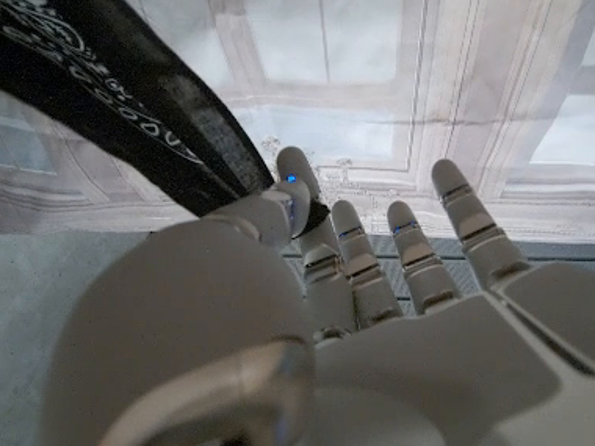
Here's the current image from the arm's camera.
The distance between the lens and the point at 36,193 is 66 cm.
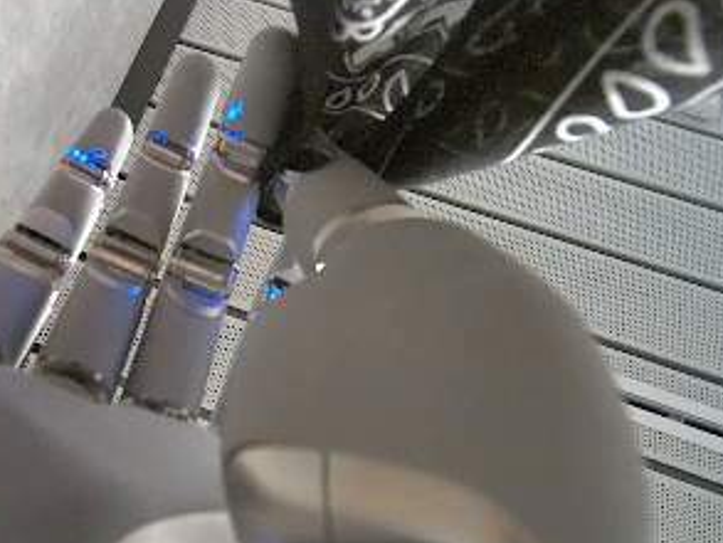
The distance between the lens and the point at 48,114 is 90 cm.
